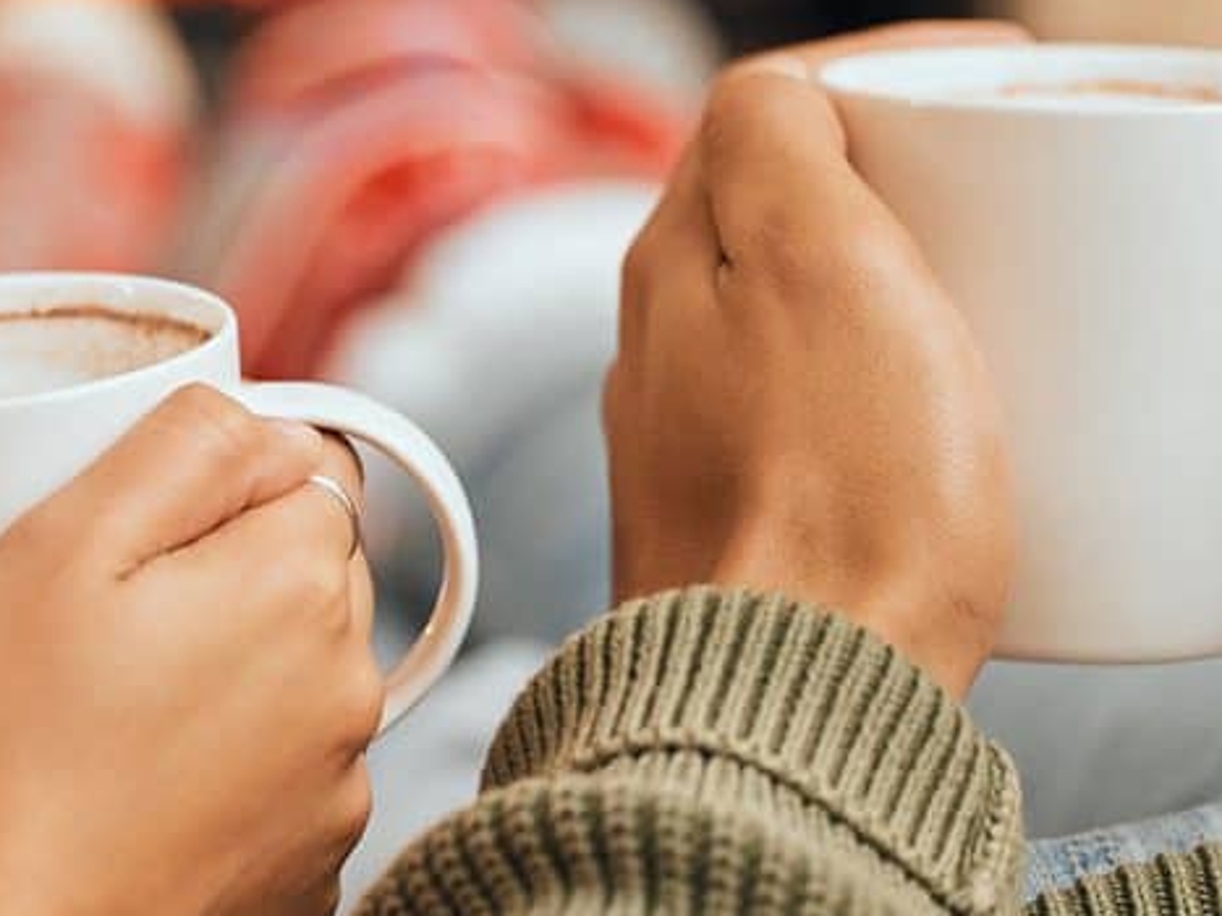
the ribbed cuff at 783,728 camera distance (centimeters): 71
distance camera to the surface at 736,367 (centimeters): 81
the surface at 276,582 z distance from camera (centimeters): 73
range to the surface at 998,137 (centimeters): 80
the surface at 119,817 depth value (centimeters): 71
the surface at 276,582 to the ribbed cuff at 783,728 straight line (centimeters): 9
